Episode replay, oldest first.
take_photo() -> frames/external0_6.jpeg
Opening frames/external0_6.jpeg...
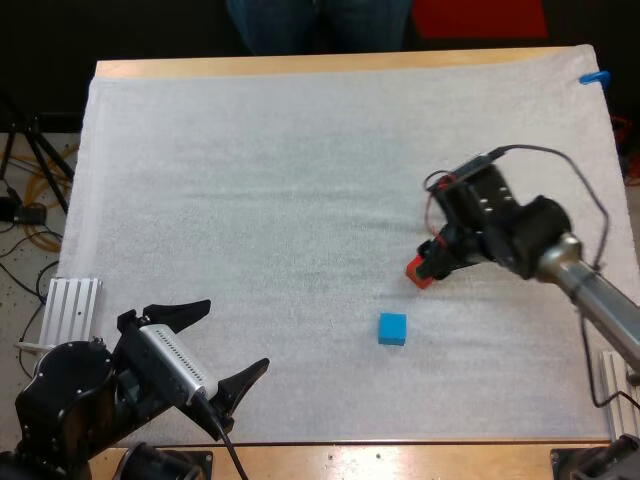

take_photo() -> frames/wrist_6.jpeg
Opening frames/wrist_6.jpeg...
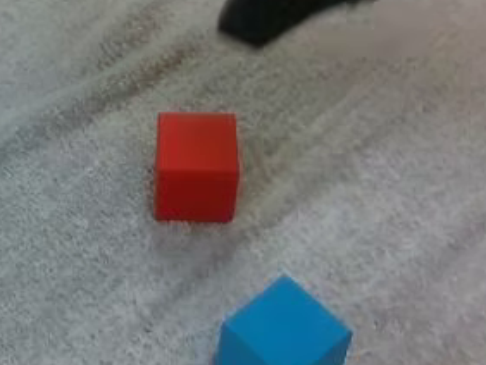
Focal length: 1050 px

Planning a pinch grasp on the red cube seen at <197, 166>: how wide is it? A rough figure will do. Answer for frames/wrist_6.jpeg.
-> 4 cm
